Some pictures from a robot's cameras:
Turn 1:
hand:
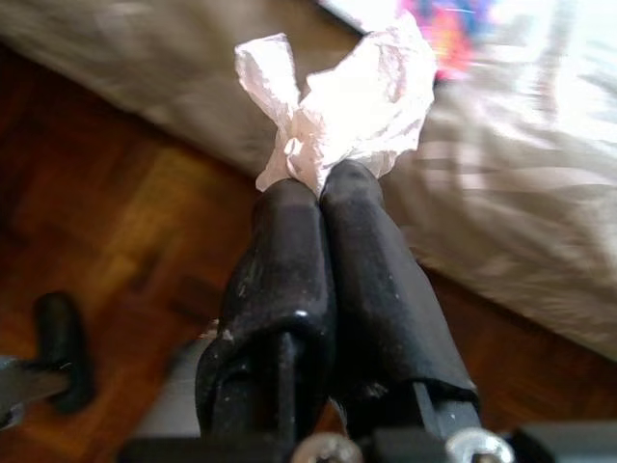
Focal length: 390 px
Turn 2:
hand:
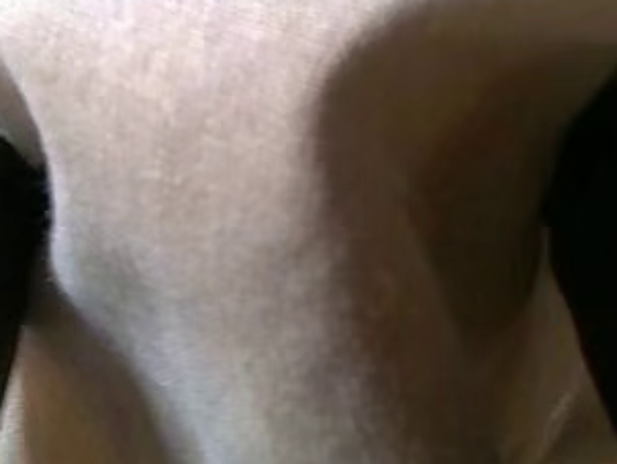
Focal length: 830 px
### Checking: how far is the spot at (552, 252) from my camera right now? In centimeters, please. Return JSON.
{"result_cm": 8.5}

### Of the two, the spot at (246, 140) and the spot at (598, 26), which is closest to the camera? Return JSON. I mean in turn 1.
{"result": "spot at (598, 26)"}

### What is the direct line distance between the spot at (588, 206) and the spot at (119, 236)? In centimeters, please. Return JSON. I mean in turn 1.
{"result_cm": 69.6}

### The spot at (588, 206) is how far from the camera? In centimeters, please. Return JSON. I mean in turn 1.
{"result_cm": 27.3}

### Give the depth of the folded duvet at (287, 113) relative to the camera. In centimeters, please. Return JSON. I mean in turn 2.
{"result_cm": 5.4}

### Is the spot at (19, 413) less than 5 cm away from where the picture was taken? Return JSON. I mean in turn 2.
{"result": false}

